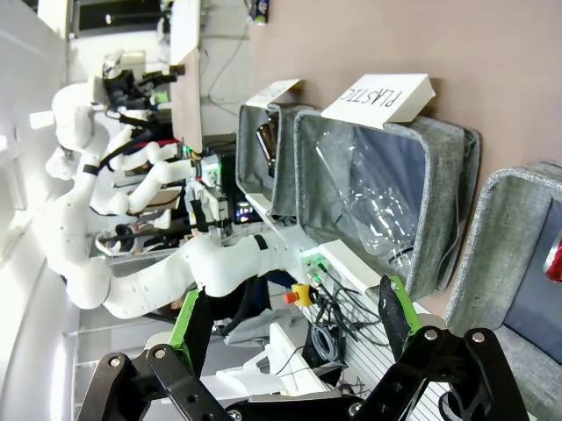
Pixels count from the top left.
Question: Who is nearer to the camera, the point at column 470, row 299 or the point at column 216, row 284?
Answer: The point at column 470, row 299

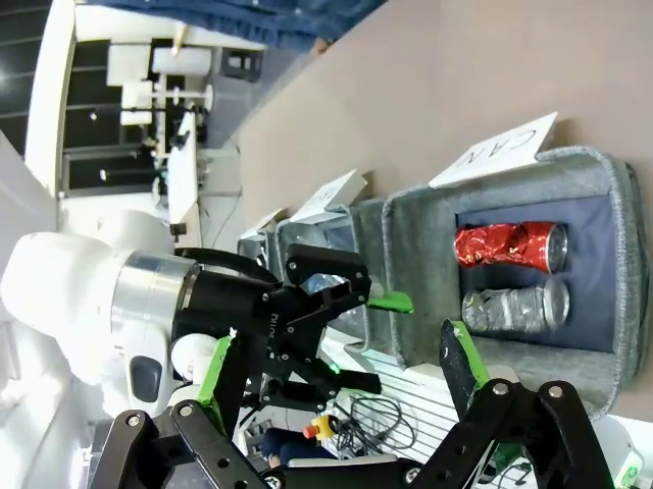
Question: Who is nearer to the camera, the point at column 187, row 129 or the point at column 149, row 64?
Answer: The point at column 187, row 129

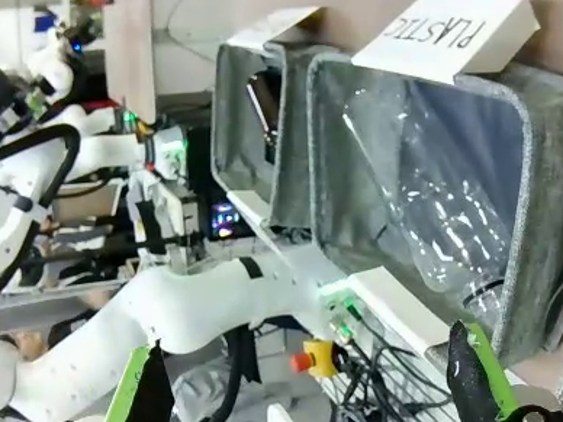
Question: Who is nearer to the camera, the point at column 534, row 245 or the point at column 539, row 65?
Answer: The point at column 534, row 245

